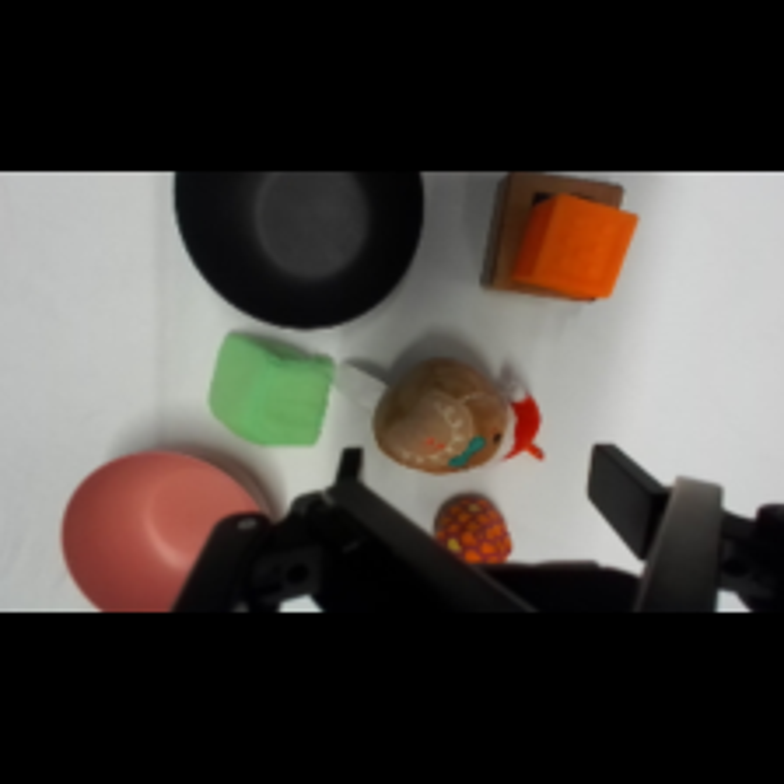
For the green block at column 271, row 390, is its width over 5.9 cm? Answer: yes
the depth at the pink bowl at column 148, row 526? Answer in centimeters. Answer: 40.8 cm
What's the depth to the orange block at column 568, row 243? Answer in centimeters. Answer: 28.3 cm
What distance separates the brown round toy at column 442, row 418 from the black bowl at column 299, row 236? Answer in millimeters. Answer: 197 mm
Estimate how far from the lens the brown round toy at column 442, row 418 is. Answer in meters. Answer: 0.313 m
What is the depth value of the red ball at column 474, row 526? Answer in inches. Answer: 14.6 in
